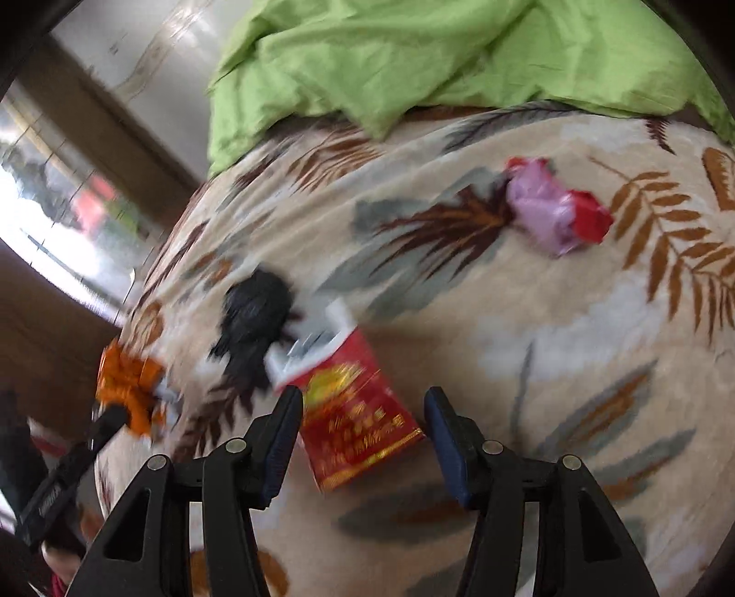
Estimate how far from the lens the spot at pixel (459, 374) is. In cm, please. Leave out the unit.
12.8

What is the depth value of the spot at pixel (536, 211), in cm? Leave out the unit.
11.4

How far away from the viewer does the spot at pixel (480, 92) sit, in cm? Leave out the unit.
21.8

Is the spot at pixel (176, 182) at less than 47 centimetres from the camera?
no

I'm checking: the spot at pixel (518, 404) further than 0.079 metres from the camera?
yes

